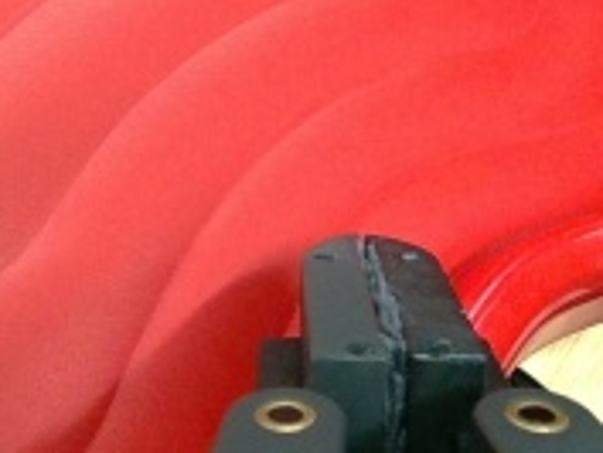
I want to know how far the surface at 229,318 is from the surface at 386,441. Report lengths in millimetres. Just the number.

32

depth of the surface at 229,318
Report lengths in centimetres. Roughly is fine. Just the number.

10

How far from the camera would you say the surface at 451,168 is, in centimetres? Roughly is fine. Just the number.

14

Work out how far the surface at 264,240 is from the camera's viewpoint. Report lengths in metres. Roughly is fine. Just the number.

0.11

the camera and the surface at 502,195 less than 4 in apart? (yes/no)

no

